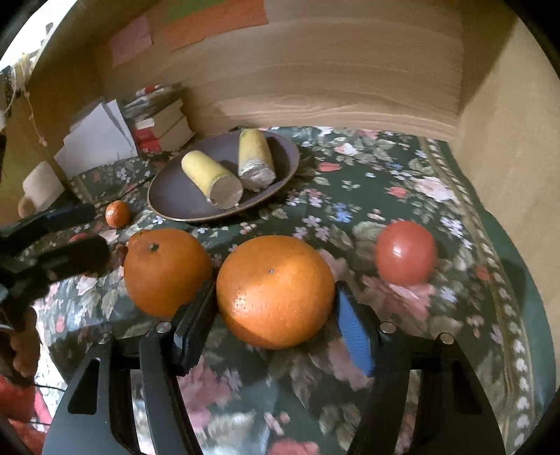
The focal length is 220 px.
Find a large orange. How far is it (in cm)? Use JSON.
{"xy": [275, 288], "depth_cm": 9.3}
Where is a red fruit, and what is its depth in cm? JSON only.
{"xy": [405, 251], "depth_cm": 11.7}
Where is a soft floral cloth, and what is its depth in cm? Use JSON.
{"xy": [298, 400], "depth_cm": 9.2}
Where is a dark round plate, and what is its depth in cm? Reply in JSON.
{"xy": [174, 196], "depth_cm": 24.5}
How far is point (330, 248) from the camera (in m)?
0.171
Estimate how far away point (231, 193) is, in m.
0.206
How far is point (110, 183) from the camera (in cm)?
31.5
